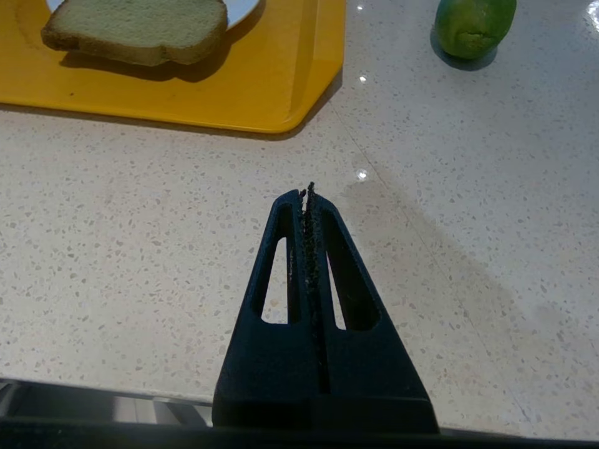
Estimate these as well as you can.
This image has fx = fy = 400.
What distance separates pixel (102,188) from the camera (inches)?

~10.9 in

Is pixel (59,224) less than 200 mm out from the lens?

nope

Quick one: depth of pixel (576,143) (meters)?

~0.355 m

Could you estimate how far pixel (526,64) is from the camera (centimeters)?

~40.0 cm

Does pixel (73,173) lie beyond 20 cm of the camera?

yep

